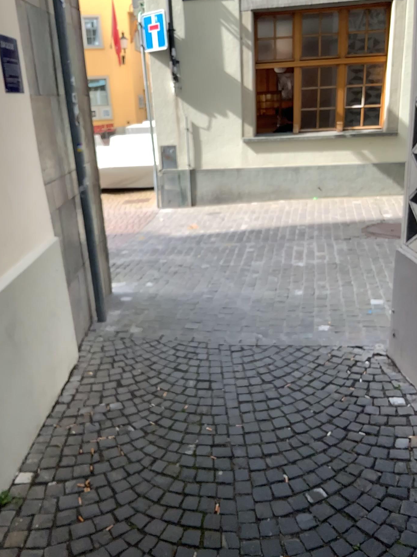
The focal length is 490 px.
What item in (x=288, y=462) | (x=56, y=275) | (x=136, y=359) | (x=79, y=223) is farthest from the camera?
(x=79, y=223)

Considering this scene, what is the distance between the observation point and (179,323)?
3.98m

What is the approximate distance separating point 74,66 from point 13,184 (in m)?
1.36

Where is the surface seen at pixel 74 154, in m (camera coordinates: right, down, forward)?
(-0.99, -0.92, 3.62)

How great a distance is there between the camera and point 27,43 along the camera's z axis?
9.18 ft

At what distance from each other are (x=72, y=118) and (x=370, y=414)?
276 centimetres

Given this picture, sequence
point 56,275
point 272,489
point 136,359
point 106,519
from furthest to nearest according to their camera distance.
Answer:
point 136,359 > point 56,275 > point 272,489 > point 106,519

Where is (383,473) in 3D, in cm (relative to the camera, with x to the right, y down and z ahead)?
(78, 86, 219)

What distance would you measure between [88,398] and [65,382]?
0.89 feet

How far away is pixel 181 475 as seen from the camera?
2254mm

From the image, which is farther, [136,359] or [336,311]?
[336,311]

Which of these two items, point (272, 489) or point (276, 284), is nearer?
point (272, 489)

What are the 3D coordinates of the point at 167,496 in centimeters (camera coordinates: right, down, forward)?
(-18, 94, 213)

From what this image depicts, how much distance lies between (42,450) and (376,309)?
2.78 metres

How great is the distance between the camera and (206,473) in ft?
7.44

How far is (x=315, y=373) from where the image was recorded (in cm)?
310

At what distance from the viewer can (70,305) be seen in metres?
3.42

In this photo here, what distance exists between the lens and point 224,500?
211cm

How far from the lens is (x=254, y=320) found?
3.97 m

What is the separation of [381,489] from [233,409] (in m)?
0.91

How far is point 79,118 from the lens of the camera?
357 centimetres

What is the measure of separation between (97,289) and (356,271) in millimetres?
2552

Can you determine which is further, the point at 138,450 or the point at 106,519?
the point at 138,450
